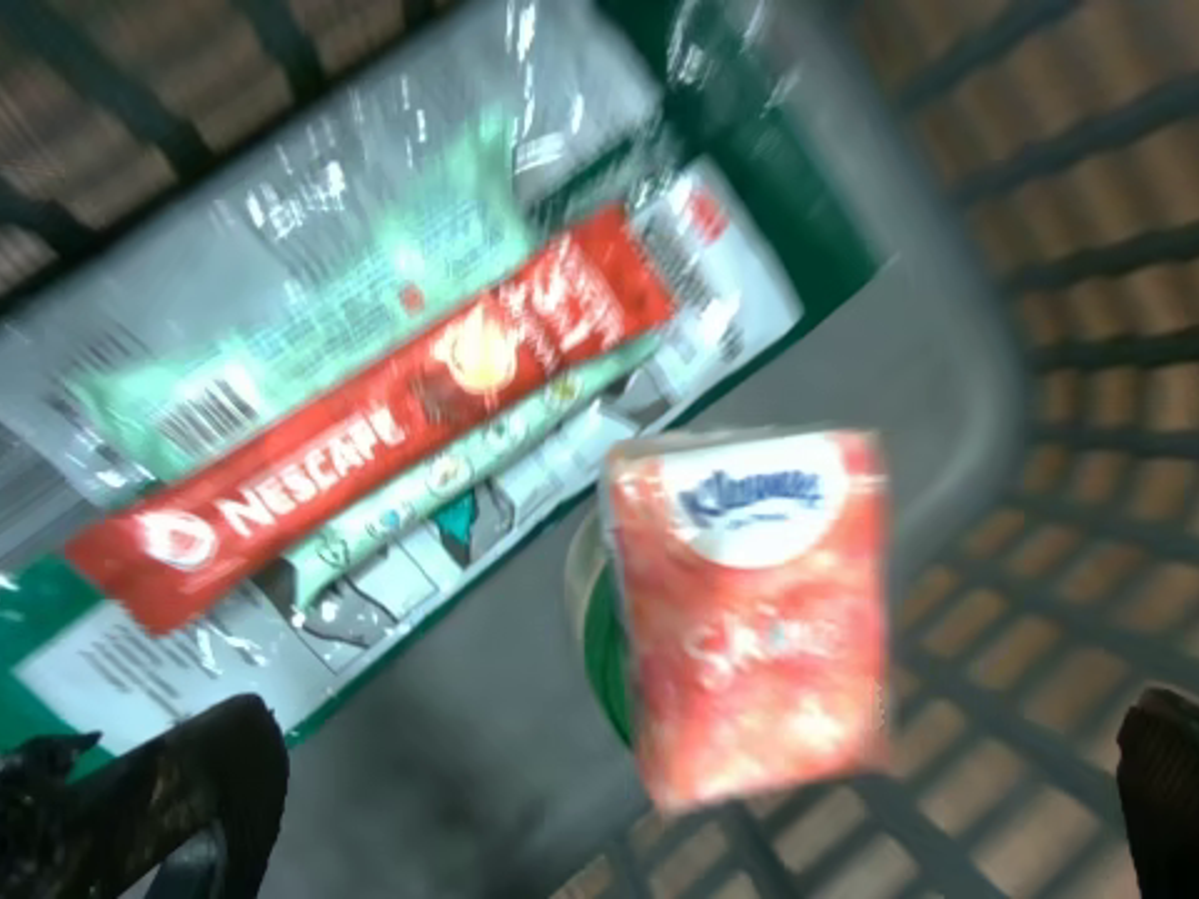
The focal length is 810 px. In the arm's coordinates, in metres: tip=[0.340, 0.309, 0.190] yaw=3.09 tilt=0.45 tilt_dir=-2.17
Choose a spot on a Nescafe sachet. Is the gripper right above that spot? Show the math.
Nescafe sachet: at (380, 450)
Where the gripper would land: (620, 601)
Gap right in the picture ≈ -0.050 m
Gap up in the picture ≈ 0.025 m
Picture right, in the arm's axes = (cos(yaw), sin(yaw)) = (cos(3.09), sin(3.09)) = (-0.999, 0.052)
Picture up, in the arm's axes = (-sin(yaw), cos(yaw)) = (-0.052, -0.999)
Move = gap right * picture right + gap up * picture up = -0.050 * (-0.999, 0.052) + 0.025 * (-0.052, -0.999) = (0.049, -0.028) m
New position = tip + move = (0.340, 0.309) + (0.049, -0.028) = (0.389, 0.281) m
Distance to move = sqrt(0.049^2 + (-0.028)^2) = 0.056 m
Lined up (within 0.02 m)? 0.056 >= 0.02, so no
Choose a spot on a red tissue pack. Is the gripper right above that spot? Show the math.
Red tissue pack: at (750, 613)
Where the gripper would land: (620, 601)
Gap right in the picture ≈ 0.025 m
Gap up in the picture ≈ -0.003 m
Picture right, in the arm's axes = (cos(yaw), sin(yaw)) = (cos(3.09), sin(3.09)) = (-0.999, 0.052)
Picture up, in the arm's axes = (-sin(yaw), cos(yaw)) = (-0.052, -0.999)
Move = gap right * picture right + gap up * picture up = 0.025 * (-0.999, 0.052) + (-0.003) * (-0.052, -0.999) = (-0.025, 0.004) m
New position = tip + move = (0.340, 0.309) + (-0.025, 0.004) = (0.315, 0.313) m
Distance to move = sqrt((-0.025)^2 + 0.004^2) = 0.025 m
Lined up (within 0.02 m)? 0.025 >= 0.02, so no
